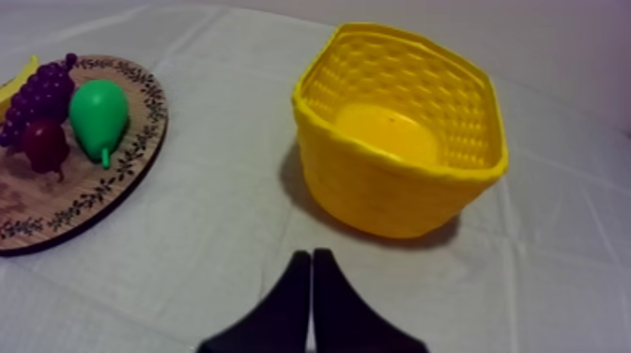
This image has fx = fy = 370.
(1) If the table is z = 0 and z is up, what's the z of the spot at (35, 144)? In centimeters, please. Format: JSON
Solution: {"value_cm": 3.6}
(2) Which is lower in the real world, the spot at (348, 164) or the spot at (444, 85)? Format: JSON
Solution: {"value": "spot at (444, 85)"}
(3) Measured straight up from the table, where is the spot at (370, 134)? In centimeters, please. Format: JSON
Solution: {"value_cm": 0.0}
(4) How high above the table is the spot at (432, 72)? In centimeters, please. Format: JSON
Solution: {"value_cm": 7.1}
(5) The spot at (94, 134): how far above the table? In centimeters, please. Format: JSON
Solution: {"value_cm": 3.4}
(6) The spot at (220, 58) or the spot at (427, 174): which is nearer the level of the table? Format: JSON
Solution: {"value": "spot at (220, 58)"}
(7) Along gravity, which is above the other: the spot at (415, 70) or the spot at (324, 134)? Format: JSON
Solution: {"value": "spot at (324, 134)"}
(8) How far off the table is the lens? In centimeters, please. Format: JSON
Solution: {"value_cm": 26.4}
